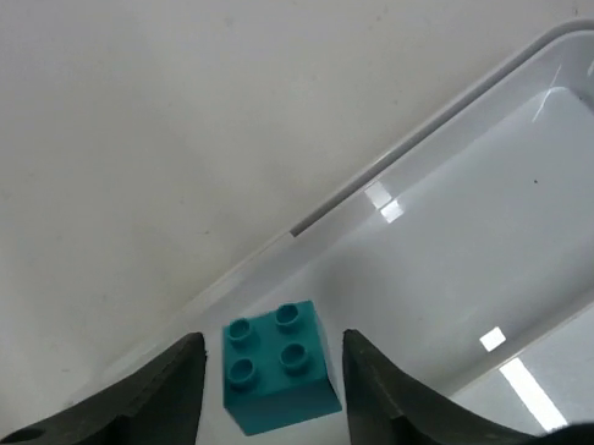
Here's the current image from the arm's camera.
If a hook dragged the shallow white plastic tray @ [517, 221] horizontally until it lined up with the picture's centre, would it move right or left? left
Sorting the image centre and the shallow white plastic tray @ [517, 221] by x descending, which comes first, the object or the centre? the object
